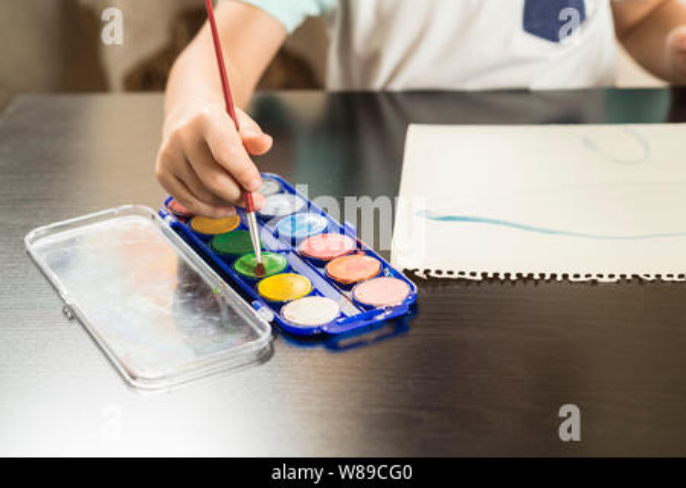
Find out if the transparent plastic lid is farther than 0.5 meters from the camera
A. Yes
B. No
A.
Say the depth of the watercolor paint set at (214, 282).
A. 0.693 meters
B. 0.320 meters
C. 0.148 meters
A.
From the camera, how far is the paint pan at (326, 246)?
A. 2.839 meters
B. 1.423 meters
C. 0.713 meters
C.
Depth estimate for the blue plastic paint box, please.
A. 0.704 meters
B. 1.341 meters
A.
How far is the paint pan at (326, 246) to the transparent plastic lid at (148, 298)?
A. 0.101 meters
B. 0.055 meters
A.
Would you say the pink paint pan at (381, 292) sits under 2 meters away from the camera?
A. Yes
B. No
A.
Please report the distance between the lens and pixel (375, 264).
A. 1.276 meters
B. 0.694 meters
B.
Distance to pixel (471, 177) exceeds distance to pixel (544, 317) by how much?
A. 0.469 meters
B. 0.263 meters
C. 0.147 meters
C.
